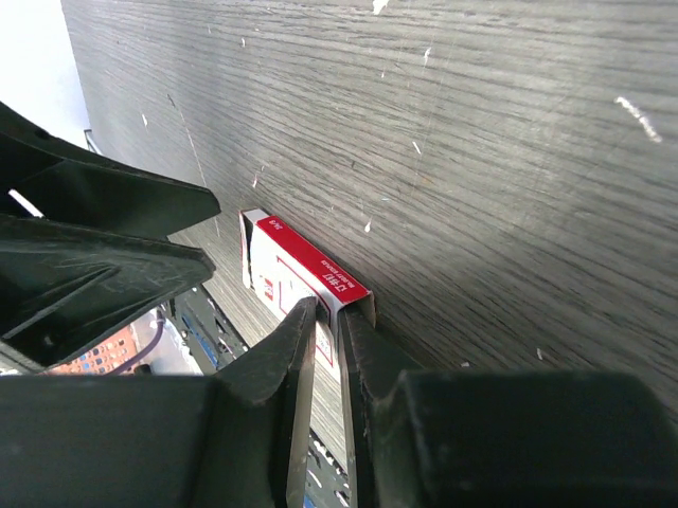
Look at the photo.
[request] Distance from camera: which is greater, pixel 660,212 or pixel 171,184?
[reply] Looks like pixel 171,184.
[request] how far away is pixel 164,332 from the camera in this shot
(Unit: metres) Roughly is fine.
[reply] I'd say 0.49 m.
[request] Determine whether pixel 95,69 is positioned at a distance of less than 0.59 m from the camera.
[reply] yes
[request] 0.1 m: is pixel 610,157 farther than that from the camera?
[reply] no
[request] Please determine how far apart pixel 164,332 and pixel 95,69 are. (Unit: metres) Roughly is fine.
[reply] Close to 0.30 m.
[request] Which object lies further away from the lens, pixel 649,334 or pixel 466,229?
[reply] It would be pixel 466,229.
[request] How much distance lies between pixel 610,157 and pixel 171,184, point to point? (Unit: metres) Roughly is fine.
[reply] About 0.18 m, straight-line.
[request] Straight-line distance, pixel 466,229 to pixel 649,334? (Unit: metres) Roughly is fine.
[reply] roughly 0.04 m
